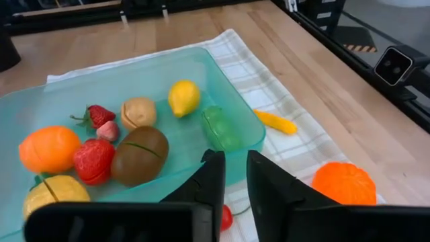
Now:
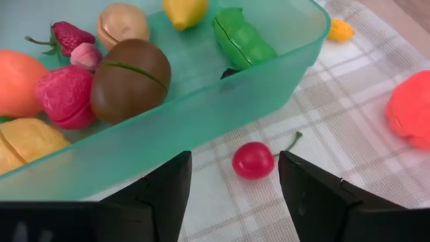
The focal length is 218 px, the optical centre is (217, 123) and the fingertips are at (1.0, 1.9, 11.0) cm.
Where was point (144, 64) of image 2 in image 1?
[151, 144]
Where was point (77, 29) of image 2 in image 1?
[105, 110]
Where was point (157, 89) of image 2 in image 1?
[158, 161]
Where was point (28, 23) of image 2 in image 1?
[71, 103]
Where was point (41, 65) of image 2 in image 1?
[78, 136]
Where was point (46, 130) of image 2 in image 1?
[77, 185]
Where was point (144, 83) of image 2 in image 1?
[150, 157]
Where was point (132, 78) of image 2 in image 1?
[142, 154]
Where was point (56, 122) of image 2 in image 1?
[84, 179]
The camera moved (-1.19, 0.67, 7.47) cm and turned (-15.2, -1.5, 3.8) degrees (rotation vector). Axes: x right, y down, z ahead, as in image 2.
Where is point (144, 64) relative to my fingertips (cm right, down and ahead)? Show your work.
In image 1: (151, 144)
Lens distortion: small
Corrected for the turn = (151, 144) rotated by (15.2, 1.5, -3.8) degrees = (156, 90)
Disparity in y = 90 - 64 = 26 px
Pixels from centre = 90 - 123 = -33 px
Depth = (focal length · move down - pixels from centre · move ahead) / disparity = (218 · 0.67 - (-33) · 7.47) / 26 = (146.06 - (-246.51)) / 26 = 392.57 / 26 = 15.1 cm
Right of the camera = (x - centre x) · depth / focal length = (144 - 217) · 15.1 / 218 = -5.1 cm
Down from the camera = (y - centre y) · depth / focal length = (64 - 123) · 15.1 / 218 = -4.1 cm
Offset = (right, down, depth) - fingertips = (-5.1, -4.1, 15.1) - (1.0, 1.9, 11.0) = (-6.1, -6.0, 4.1) cm
Between the fingers? no
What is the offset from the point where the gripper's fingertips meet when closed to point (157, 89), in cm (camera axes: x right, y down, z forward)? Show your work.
In image 1: (158, 161)
Lens distortion: small, but the shift is too small to rely on once the turn is undone
Depth by eye ≈ 14.8 cm
Right of the camera = (x - centre x) · depth / focal length = (157 - 217) · 14.8 / 218 = -4.1 cm
Down from the camera = (y - centre y) · depth / focal length = (89 - 123) · 14.8 / 218 = -2.3 cm
Offset = (right, down, depth) - fingertips = (-4.1, -2.3, 14.8) - (1.0, 1.9, 11.0) = (-5.1, -4.2, 3.8) cm
Between the fingers? no
